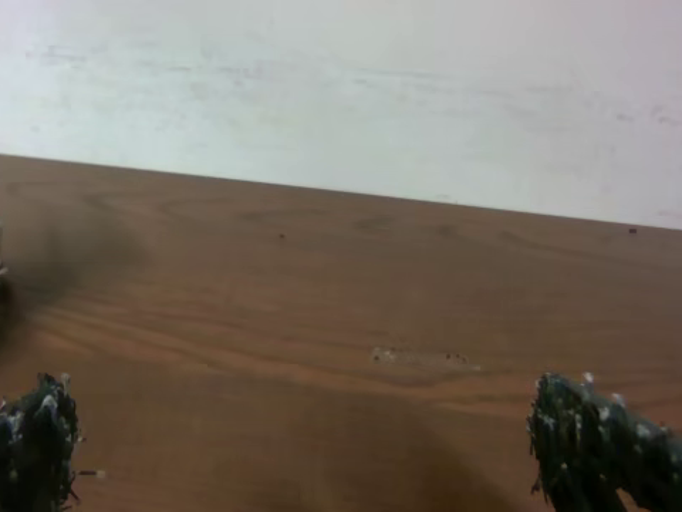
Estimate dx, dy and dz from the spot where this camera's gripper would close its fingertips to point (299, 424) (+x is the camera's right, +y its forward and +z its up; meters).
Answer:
(-0.017, 0.198, -0.073)

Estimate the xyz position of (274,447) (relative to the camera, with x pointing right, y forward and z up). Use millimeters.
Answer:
(-40, 276, -115)

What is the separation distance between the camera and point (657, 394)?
0.36 m

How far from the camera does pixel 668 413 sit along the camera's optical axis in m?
0.34

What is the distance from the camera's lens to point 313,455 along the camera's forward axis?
27.5 centimetres

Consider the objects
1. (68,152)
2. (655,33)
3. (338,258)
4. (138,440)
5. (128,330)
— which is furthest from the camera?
(68,152)

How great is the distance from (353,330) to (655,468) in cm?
31.2

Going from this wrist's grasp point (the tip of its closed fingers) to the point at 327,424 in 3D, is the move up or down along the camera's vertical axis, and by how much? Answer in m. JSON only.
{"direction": "down", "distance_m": 0.073}

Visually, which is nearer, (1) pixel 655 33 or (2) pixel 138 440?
(2) pixel 138 440

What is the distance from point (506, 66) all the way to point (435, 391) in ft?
1.25

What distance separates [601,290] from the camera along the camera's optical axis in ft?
1.56

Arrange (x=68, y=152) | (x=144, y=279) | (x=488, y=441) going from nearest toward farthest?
(x=488, y=441) → (x=144, y=279) → (x=68, y=152)

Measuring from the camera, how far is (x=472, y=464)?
286mm

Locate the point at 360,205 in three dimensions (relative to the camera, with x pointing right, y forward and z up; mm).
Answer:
(22, 581, 63)

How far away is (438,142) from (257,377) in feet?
1.24

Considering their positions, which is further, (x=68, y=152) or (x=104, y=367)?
(x=68, y=152)

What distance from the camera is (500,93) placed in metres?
0.54

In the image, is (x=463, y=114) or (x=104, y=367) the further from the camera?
(x=463, y=114)

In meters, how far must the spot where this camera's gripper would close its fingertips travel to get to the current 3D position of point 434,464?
0.22

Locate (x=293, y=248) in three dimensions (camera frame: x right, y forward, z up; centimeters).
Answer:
(-5.0, 47.5, 0.8)

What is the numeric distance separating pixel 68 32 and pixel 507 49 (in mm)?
510

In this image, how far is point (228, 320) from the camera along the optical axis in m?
0.37

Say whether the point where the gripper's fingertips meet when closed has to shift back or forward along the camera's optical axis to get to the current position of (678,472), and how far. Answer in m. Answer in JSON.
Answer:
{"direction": "back", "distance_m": 0.030}

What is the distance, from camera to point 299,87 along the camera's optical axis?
1.781 ft

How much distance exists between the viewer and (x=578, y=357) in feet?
1.26

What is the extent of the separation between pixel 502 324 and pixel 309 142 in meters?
0.32

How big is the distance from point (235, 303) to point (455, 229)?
0.938 feet
